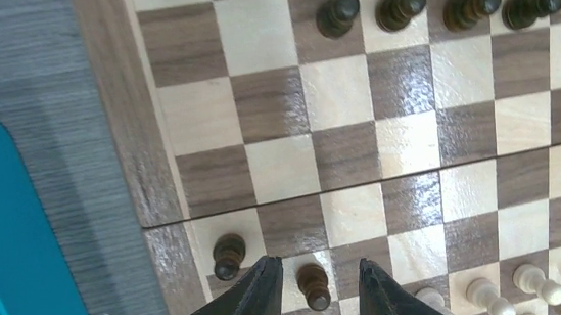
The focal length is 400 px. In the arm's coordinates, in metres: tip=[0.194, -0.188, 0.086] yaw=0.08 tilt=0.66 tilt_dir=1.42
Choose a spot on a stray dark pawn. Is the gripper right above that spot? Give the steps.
Stray dark pawn: pixel (527, 6)
Where the gripper would land: (302, 232)
Offset right in the image: about 0.096 m
Offset up in the image: about 0.102 m
Image right, in the arm's axes = (cos(yaw), sin(yaw)) = (cos(0.08), sin(0.08)) = (0.997, 0.080)
Image up, in the arm's axes = (-sin(yaw), cos(yaw)) = (-0.080, 0.997)
Move = offset right * image right + offset up * image up = 0.096 * (0.997, 0.080) + 0.102 * (-0.080, 0.997) = (0.088, 0.109) m
Target = tip + move = (0.194, -0.188) + (0.088, 0.109) = (0.282, -0.079) m
Distance to move = sqrt(0.088^2 + 0.109^2) = 0.140 m
Lined up (within 0.02 m)? 0.140 >= 0.02, so no
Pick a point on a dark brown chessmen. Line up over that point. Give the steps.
Dark brown chessmen: pixel (312, 277)
Where the gripper would land: (302, 232)
Offset right in the image: about 0.003 m
Offset up in the image: about -0.021 m
Image right, in the arm's axes = (cos(yaw), sin(yaw)) = (cos(0.08), sin(0.08)) = (0.997, 0.080)
Image up, in the arm's axes = (-sin(yaw), cos(yaw)) = (-0.080, 0.997)
Move = offset right * image right + offset up * image up = 0.003 * (0.997, 0.080) + (-0.021) * (-0.080, 0.997) = (0.005, -0.021) m
Target = tip + move = (0.194, -0.188) + (0.005, -0.021) = (0.199, -0.209) m
Distance to move = sqrt(0.005^2 + (-0.021)^2) = 0.022 m
Already lined up (within 0.02 m)? 0.022 >= 0.02, so no
